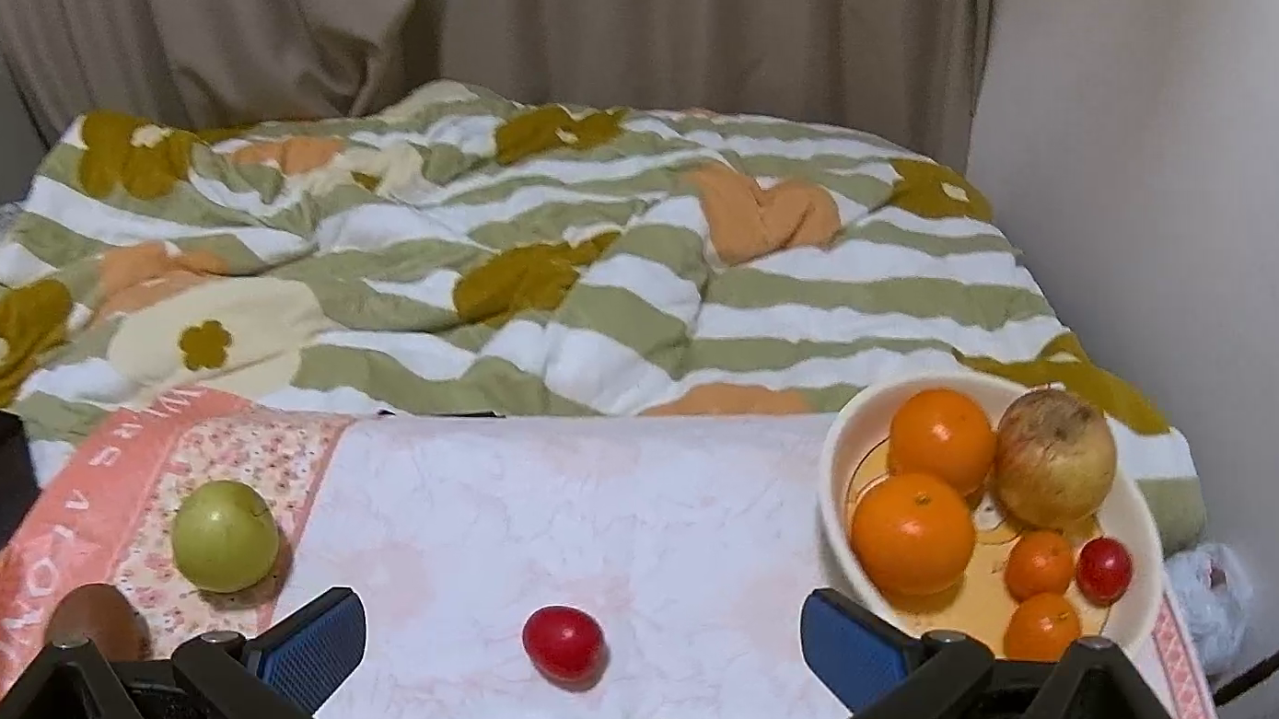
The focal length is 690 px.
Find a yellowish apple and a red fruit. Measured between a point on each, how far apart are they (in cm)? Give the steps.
Yellowish apple: pixel (1054, 456), depth ≈ 27.2 cm
Red fruit: pixel (562, 644), depth ≈ 26.1 cm
Offset in the image plane ≈ 24.5 cm
Depth offset = 27.2 − 26.1 = 1.1 cm
Distance = √(offset in the image plane² + depth offset²) = √(24.5² + 1.1²) = 24.5 cm
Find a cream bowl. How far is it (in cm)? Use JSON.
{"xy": [836, 474], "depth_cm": 31.1}
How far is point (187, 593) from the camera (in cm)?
30.2
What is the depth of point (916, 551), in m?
0.26
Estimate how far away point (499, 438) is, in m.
0.37
